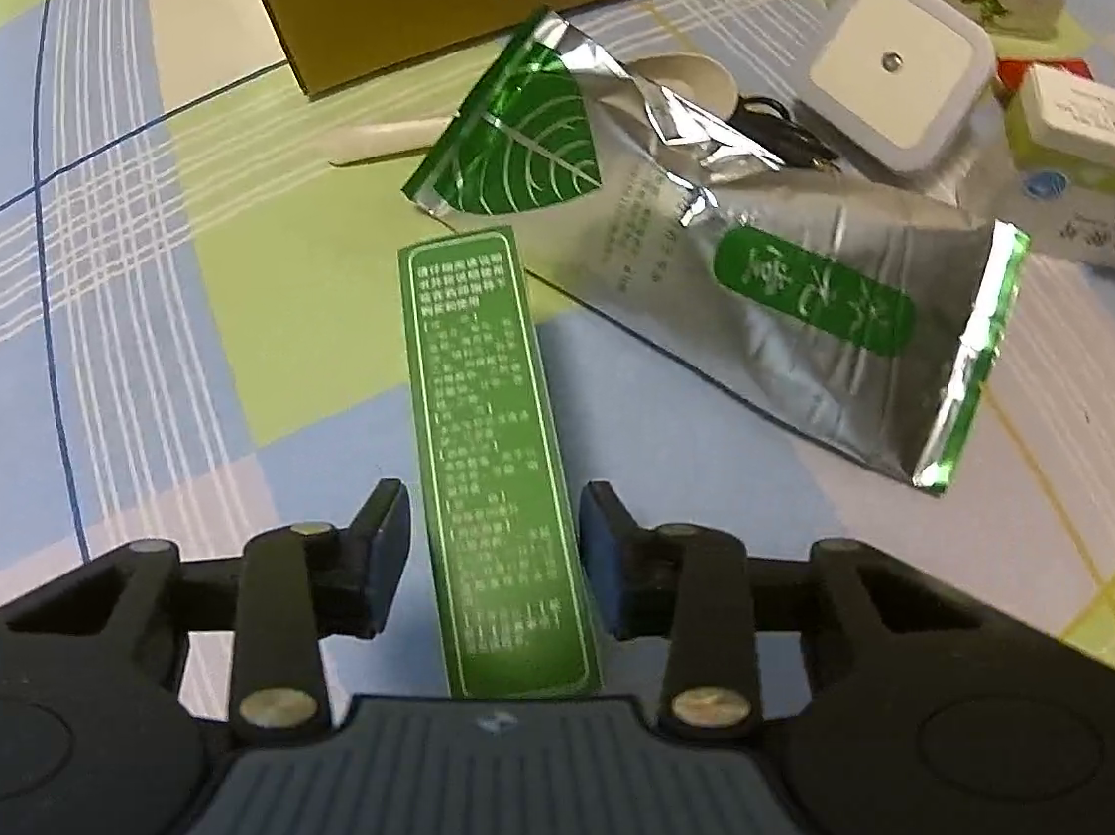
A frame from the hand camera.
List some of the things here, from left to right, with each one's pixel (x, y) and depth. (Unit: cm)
- green rectangular box: [508, 579]; 12.1 cm
- silver foil packet: [867, 320]; 18.5 cm

